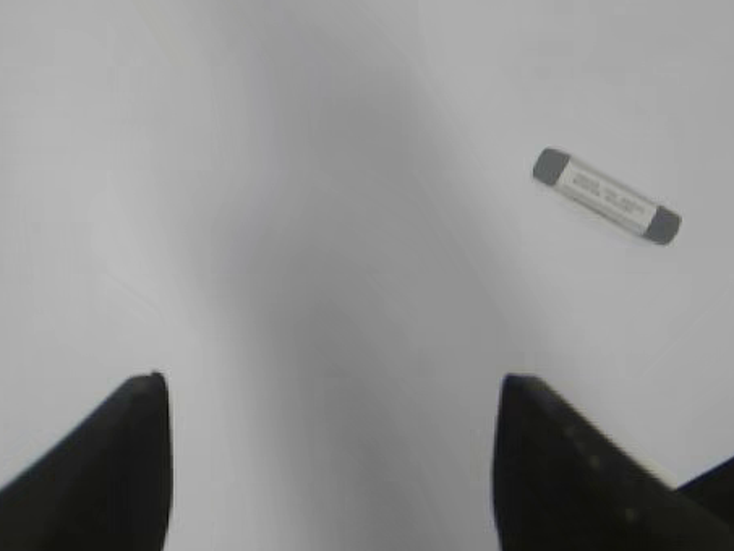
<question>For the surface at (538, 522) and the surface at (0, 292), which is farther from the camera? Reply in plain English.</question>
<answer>Out of the surface at (538, 522) and the surface at (0, 292), the one further from the camera is the surface at (0, 292).</answer>
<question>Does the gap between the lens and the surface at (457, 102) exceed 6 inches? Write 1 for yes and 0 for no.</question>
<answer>1</answer>
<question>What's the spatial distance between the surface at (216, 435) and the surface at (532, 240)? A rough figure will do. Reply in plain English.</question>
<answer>The estimated distance from the surface at (532, 240) to the surface at (216, 435) is 6 inches.</answer>
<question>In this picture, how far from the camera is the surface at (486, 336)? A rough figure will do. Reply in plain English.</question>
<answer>Judging by eye, the surface at (486, 336) is 14 inches from the camera.</answer>
